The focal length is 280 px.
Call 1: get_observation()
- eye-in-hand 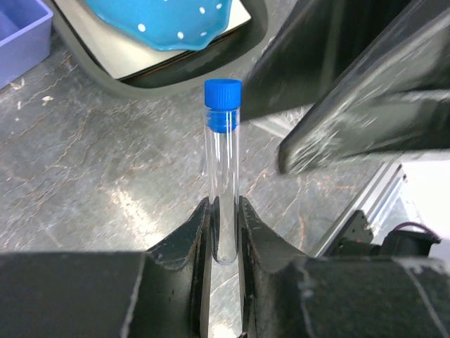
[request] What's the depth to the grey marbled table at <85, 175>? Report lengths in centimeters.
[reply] roughly 27.3 centimetres
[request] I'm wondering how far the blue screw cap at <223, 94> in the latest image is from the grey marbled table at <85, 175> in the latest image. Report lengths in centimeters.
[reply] roughly 23.4 centimetres
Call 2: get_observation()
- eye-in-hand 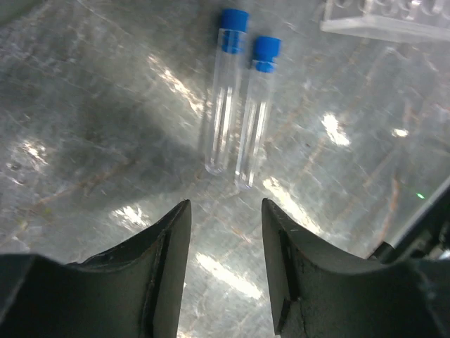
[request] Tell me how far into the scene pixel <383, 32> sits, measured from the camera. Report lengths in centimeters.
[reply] roughly 14.5 centimetres
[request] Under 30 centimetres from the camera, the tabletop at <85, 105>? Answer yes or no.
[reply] yes
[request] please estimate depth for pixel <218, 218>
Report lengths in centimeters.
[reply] roughly 18.1 centimetres
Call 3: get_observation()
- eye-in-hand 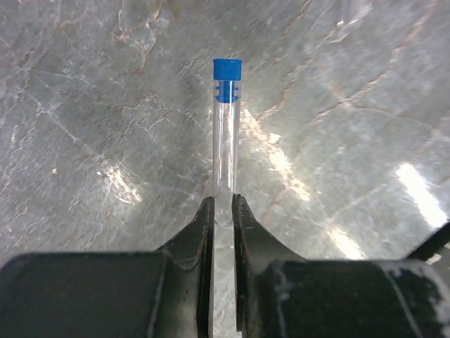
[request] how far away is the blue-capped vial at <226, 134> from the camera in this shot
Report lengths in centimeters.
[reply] roughly 13.9 centimetres
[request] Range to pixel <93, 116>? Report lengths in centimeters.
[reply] roughly 15.9 centimetres
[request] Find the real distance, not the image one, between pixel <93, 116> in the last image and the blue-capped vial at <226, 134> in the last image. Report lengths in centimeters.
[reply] roughly 8.1 centimetres
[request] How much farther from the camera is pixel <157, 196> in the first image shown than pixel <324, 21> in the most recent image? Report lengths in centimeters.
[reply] 13.7 centimetres
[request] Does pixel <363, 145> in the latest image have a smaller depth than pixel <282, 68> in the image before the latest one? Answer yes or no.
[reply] no
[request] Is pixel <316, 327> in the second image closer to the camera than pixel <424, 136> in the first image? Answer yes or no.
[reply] yes
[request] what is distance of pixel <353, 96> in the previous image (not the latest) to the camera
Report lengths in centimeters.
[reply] roughly 19.3 centimetres
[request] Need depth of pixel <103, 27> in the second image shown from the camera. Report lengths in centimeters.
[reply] roughly 11.8 centimetres
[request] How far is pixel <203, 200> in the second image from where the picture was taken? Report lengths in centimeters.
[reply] roughly 17.1 centimetres
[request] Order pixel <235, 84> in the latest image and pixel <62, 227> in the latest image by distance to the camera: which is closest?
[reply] pixel <235, 84> in the latest image
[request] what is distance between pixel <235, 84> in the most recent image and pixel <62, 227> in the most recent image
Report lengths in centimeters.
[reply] roughly 13.6 centimetres
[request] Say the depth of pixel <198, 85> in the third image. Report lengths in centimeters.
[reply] roughly 16.7 centimetres
